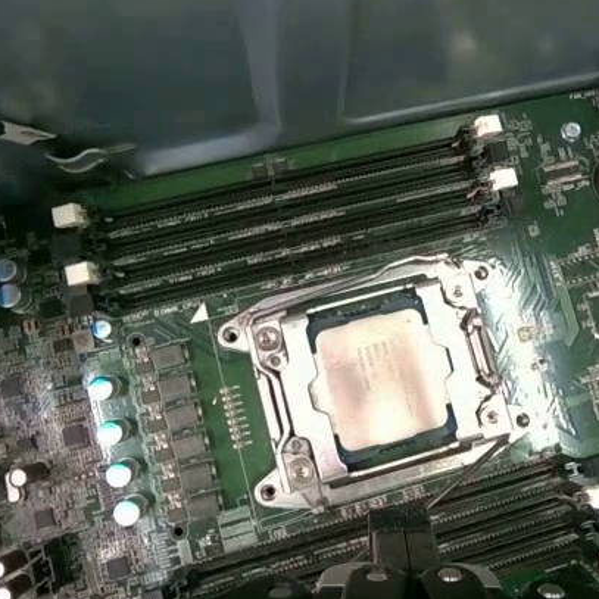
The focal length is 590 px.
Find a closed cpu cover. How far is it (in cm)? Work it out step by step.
Position in the image: (284, 389)
Opposite edges: (263, 406), (494, 354)
Size in the image = √((494 − 263)² + (406 − 354)²) = 237 px
True size ≈ 8.3 cm
Distance from the camera = focal length × true size / size in the image = 590 × 8.3 / 237 = 20.7 cm
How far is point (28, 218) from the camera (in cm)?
20.4
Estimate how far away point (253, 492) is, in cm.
19.9
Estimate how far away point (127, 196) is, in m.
0.208
